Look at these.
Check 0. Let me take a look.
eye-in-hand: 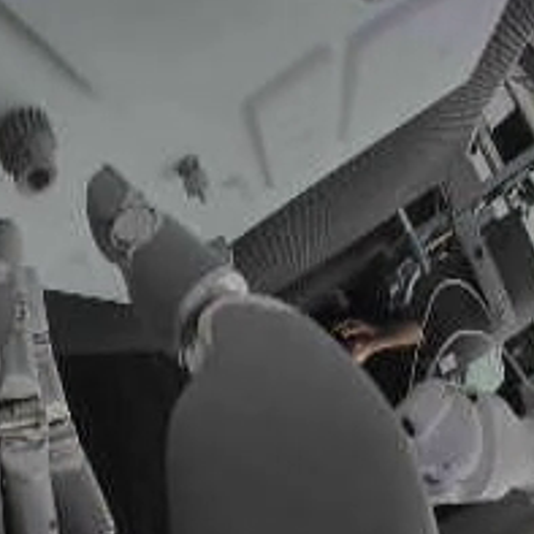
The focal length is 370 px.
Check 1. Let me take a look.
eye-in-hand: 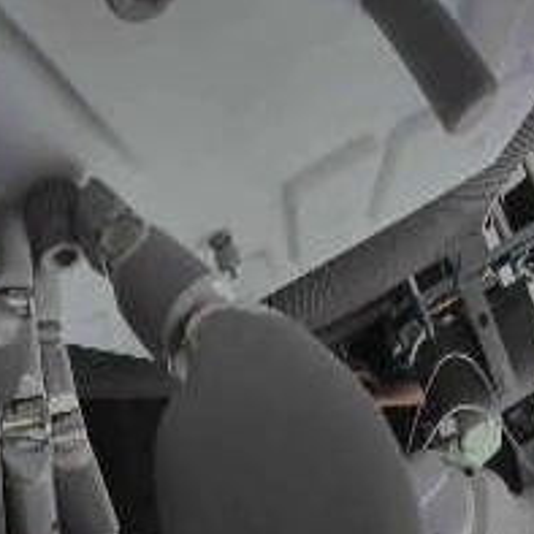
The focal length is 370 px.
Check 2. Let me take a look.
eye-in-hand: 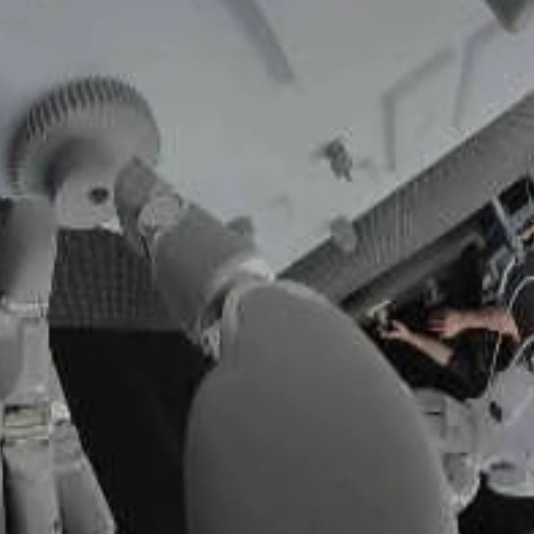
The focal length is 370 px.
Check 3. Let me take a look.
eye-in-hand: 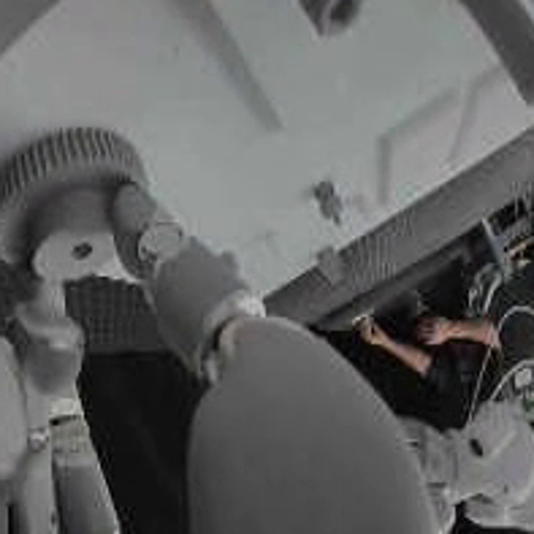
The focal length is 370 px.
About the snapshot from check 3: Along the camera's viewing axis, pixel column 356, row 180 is 24.6 cm out.
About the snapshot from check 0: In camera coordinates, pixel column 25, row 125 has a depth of 10.1 cm.
